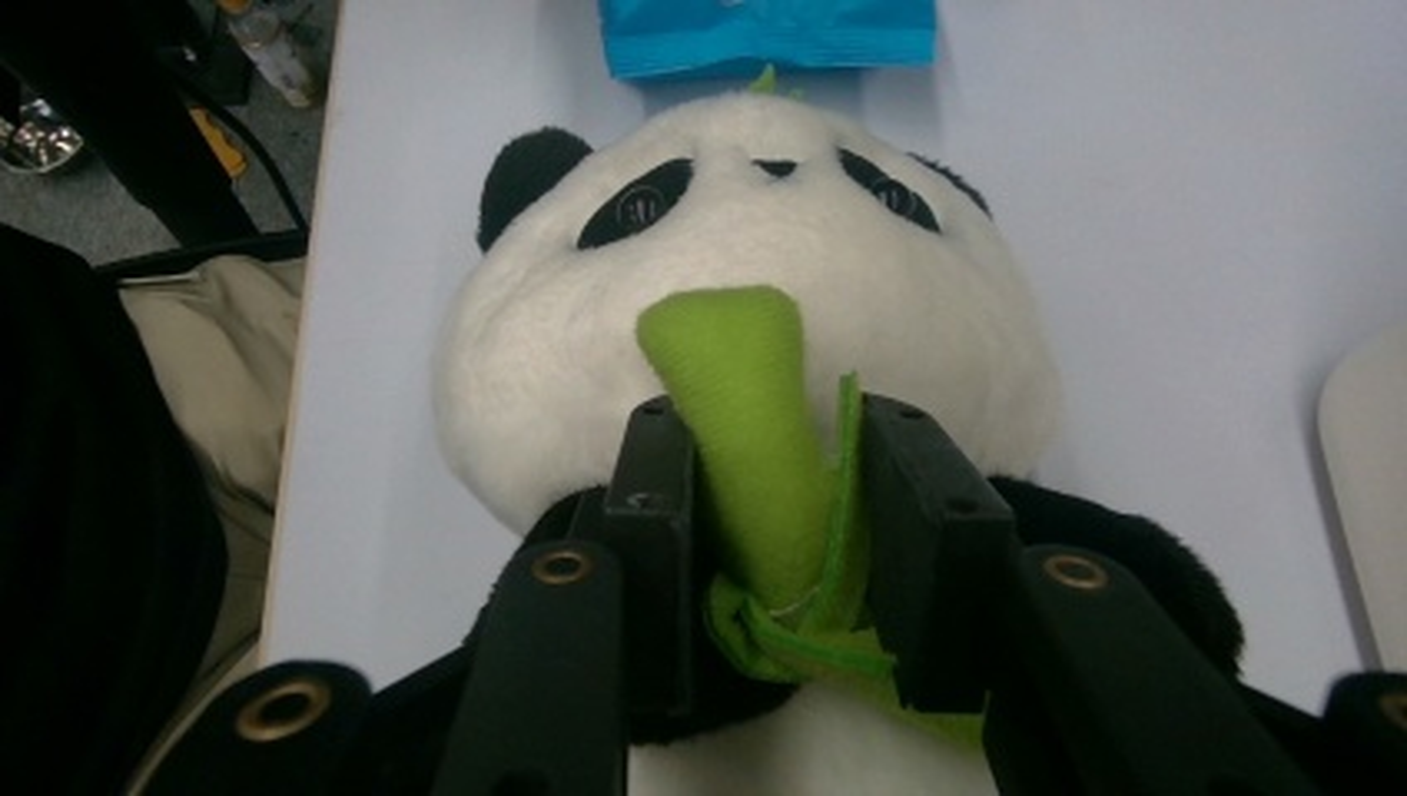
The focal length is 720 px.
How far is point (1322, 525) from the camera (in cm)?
21.2
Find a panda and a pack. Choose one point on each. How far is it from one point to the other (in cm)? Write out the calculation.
Panda: at (738, 227), depth ≈ 13.0 cm
Pack: at (764, 34), depth ≈ 23.8 cm
Offset across the image ≈ 9.1 cm
Depth offset = 23.8 − 13.0 = 10.8 cm
Total distance = √(offset across the image² + depth offset²) = √(9.1² + 10.8²) = 14.1 cm
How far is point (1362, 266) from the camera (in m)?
0.239
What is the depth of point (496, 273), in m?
0.137
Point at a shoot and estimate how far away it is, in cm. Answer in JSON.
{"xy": [754, 449], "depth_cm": 9.3}
